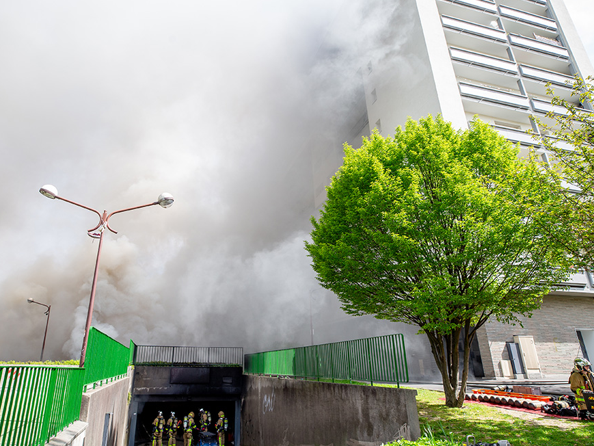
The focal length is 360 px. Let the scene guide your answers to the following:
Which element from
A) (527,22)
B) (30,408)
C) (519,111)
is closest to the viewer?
(30,408)

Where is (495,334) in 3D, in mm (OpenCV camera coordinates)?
(10977, 6265, 22140)

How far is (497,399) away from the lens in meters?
13.1

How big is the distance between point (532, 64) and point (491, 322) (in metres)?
26.4

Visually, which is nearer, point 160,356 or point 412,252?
point 412,252

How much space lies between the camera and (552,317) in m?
24.5

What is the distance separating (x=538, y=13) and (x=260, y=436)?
147 ft

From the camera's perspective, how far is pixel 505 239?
11.5 m

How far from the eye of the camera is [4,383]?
2.84 meters

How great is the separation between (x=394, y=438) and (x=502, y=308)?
7.12 m

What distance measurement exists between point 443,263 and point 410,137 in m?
4.85

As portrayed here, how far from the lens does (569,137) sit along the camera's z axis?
10054mm

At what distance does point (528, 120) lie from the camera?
3114 cm

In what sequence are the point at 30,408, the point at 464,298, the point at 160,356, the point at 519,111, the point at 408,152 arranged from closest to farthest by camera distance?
the point at 30,408, the point at 464,298, the point at 408,152, the point at 160,356, the point at 519,111

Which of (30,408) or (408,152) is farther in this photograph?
(408,152)

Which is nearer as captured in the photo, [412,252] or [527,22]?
[412,252]

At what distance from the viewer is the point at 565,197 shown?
10.5 m

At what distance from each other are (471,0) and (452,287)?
3281 cm

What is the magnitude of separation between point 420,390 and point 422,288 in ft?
23.1

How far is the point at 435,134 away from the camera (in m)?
13.6

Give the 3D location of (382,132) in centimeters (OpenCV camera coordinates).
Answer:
(728, -797, 3297)

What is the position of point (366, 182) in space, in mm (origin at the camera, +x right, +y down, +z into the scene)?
(2429, -1454, 13549)

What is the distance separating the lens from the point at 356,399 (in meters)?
10.4
